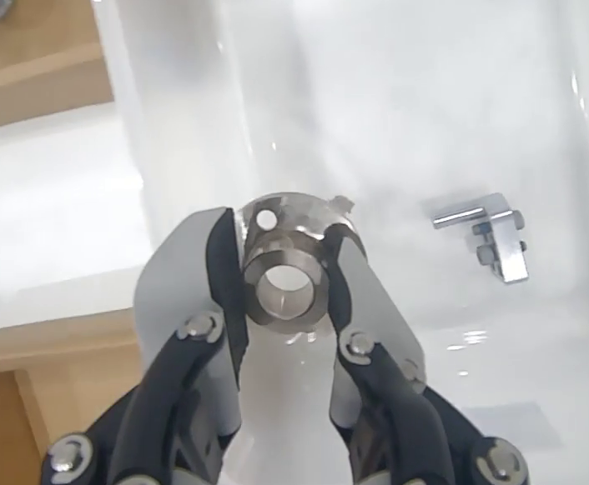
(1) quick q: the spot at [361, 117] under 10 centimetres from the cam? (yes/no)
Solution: no
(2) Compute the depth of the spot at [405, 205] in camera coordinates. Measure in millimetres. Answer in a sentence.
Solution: The depth of the spot at [405, 205] is 213 millimetres.
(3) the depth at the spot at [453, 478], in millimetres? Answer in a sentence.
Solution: The spot at [453, 478] has a depth from the camera of 68 millimetres.
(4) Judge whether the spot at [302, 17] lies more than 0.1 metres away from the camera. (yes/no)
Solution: yes
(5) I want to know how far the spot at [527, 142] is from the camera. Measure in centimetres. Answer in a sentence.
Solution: Seen from the camera, the spot at [527, 142] lies at a depth of 20.0 centimetres.
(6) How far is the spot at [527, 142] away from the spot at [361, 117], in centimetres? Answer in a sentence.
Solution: Going straight from the spot at [527, 142] to the spot at [361, 117] covers 8.0 centimetres.
